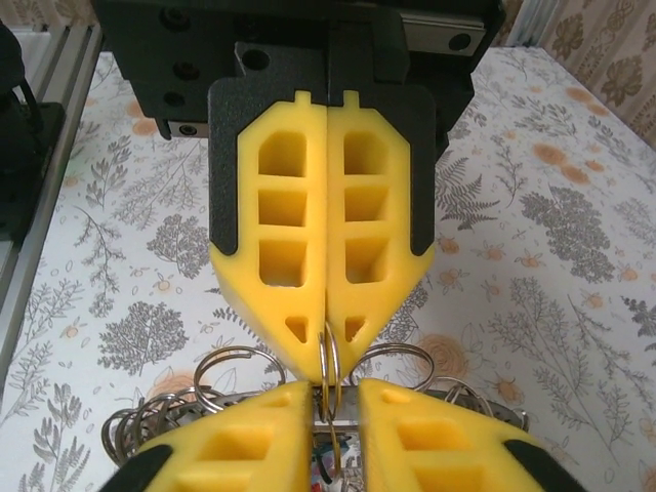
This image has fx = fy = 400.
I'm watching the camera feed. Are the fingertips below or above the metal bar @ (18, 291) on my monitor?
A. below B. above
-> A
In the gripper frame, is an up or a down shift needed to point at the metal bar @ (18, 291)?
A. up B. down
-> B
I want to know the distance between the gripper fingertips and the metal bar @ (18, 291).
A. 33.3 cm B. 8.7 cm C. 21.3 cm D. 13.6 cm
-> A
